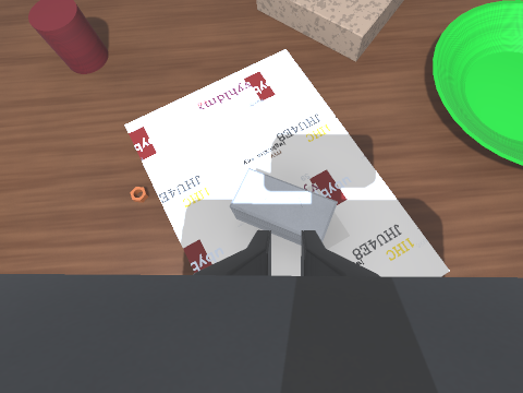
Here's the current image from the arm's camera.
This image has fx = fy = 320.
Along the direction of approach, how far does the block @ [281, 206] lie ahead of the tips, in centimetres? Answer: 6.4 centimetres.
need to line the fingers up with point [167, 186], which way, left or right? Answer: Left.
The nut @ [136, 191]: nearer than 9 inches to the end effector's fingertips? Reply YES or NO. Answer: YES.
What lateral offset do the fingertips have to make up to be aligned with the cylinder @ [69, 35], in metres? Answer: 0.154 metres to the left.
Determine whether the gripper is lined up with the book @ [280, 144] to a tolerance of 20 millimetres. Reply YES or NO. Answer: NO.
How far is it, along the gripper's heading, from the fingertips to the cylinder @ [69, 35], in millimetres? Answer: 137 millimetres.
